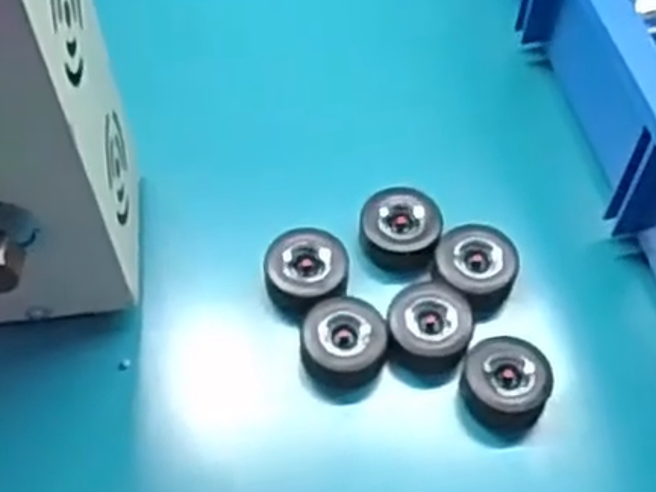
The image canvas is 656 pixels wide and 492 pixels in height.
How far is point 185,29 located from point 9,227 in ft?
1.404

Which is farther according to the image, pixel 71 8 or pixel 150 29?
pixel 150 29

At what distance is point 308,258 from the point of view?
0.454m

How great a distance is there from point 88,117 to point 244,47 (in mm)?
434

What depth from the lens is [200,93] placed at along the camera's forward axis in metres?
0.777

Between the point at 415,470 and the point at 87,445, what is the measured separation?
0.202 meters

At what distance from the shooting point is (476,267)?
0.461 metres

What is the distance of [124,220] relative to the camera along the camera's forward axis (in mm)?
425

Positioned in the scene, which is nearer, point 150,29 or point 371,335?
point 371,335

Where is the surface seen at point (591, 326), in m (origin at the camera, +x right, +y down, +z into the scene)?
(0.139, 0.042, 0.531)

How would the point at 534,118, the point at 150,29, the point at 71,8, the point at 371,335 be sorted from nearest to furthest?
the point at 71,8
the point at 371,335
the point at 534,118
the point at 150,29

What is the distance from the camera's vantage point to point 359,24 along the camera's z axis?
805 mm

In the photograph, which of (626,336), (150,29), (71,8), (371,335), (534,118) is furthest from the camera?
(150,29)

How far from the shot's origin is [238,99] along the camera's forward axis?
2.577 feet

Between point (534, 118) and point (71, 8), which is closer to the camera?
point (71, 8)

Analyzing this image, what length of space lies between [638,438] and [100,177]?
27.9 cm

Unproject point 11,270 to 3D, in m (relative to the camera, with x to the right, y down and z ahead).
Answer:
(-0.118, 0.009, 0.371)

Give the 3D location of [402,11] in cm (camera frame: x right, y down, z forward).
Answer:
(5.9, -18.7, 80.5)

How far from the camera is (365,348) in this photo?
42.9 centimetres

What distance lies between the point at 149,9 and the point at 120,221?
1.278 ft

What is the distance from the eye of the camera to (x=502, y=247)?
0.458 metres

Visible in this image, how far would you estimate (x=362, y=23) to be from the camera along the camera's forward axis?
80.5cm

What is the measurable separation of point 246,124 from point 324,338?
1.250 ft
